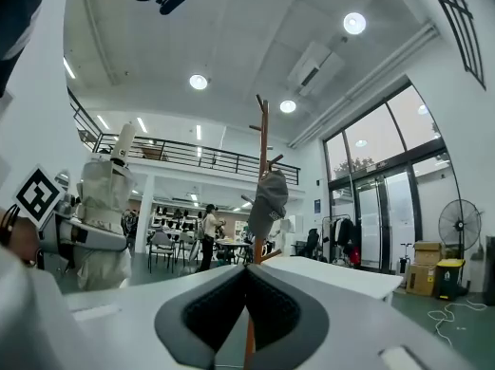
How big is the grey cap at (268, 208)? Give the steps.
Physical span ≈ 27.3 cm
Opposite edges: (260, 238), (279, 171)
Apparent span = √((279 - 260)² + (238 - 171)²) = 70 px
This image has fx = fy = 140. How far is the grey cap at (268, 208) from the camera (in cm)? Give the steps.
Depth = focal length · physical span / apparent span = 140 · 27.3 / 70 = 54.6 cm
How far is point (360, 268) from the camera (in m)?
2.900
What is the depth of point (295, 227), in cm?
475.0
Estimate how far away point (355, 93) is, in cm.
291.5
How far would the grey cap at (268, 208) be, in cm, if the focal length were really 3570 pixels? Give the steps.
Depth = focal length · physical span / apparent span = 3570 · 27.3 / 70 = 1392.3 cm
